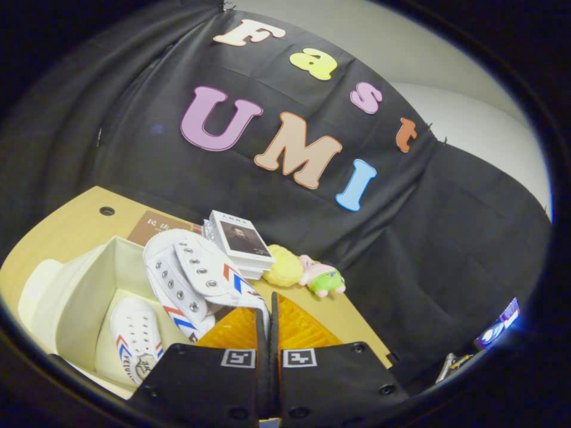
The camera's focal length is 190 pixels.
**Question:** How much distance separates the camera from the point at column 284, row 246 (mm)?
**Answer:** 1030 mm.

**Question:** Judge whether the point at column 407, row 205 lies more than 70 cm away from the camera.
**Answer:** yep

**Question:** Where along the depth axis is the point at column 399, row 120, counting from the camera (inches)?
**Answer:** Roughly 36.9 in.

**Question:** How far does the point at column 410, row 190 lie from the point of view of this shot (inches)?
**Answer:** About 43.1 in.

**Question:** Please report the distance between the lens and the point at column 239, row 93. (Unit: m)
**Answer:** Looks like 0.675 m.

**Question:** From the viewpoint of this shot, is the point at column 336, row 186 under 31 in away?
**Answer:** nope

